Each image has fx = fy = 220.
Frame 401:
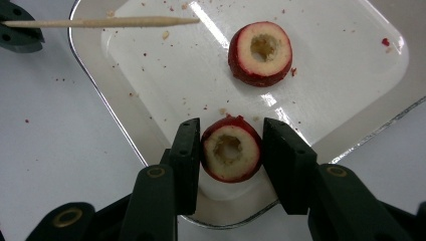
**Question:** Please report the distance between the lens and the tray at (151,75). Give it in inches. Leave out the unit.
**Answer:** 5.0

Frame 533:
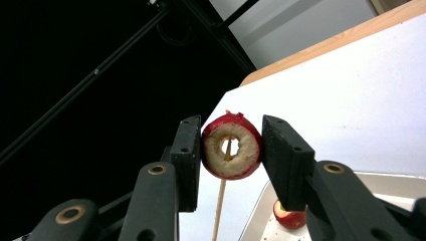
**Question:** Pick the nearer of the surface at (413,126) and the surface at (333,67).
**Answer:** surface at (413,126)

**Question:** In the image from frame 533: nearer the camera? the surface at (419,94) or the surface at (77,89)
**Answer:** surface at (419,94)

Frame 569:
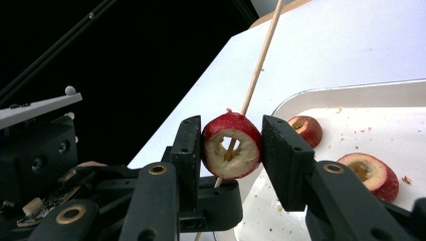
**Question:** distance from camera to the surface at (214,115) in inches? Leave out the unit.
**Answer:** 13.4

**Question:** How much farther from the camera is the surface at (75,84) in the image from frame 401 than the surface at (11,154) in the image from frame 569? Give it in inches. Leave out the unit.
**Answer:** 1.6

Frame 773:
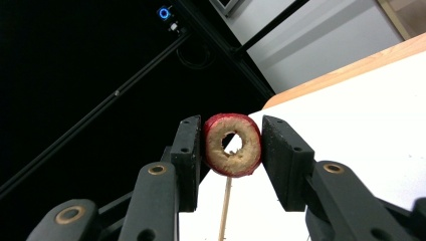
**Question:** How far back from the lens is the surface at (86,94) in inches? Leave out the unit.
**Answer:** 44.6

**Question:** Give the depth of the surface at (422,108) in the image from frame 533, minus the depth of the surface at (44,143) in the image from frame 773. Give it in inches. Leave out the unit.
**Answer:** -32.8

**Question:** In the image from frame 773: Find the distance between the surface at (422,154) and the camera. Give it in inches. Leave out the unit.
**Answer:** 7.4

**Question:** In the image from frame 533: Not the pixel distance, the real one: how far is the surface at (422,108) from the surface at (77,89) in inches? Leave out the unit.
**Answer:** 50.4

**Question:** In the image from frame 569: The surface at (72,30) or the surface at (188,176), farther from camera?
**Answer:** surface at (72,30)

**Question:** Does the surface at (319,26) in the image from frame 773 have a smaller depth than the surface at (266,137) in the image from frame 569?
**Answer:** no

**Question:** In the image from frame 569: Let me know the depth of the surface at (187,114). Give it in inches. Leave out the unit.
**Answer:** 16.7

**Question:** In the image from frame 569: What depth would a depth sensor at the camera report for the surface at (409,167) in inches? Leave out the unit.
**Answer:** 4.7

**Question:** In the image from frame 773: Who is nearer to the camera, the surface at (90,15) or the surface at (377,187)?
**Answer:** surface at (377,187)

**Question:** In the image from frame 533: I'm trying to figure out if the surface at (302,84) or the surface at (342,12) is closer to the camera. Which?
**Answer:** surface at (302,84)

